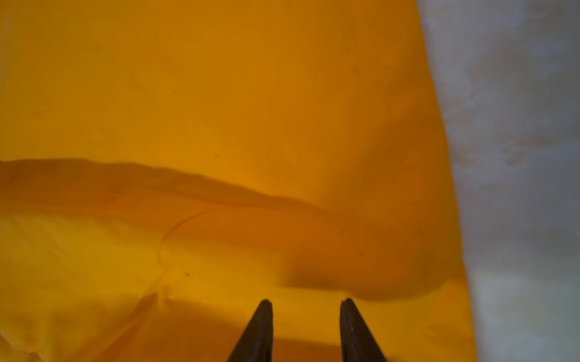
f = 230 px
Prompt: More than 2.2 inches between the camera and the point at (237, 85)? Yes or no?
Response: yes

Prompt: How much larger is the depth of the point at (184, 279) than that of the point at (563, 177)? Reply in plain English.
Response: From the viewpoint, the point at (184, 279) is farther than the point at (563, 177) by approximately 2.0 inches.

Prompt: how far apart the point at (387, 295) and the point at (161, 53)
Reply in plain English.
Response: The direct distance between the point at (387, 295) and the point at (161, 53) works out to 6.7 inches.

Prompt: Give me the depth of the point at (387, 295). Reply in plain English.
Response: Judging by eye, the point at (387, 295) is 4.6 inches from the camera.

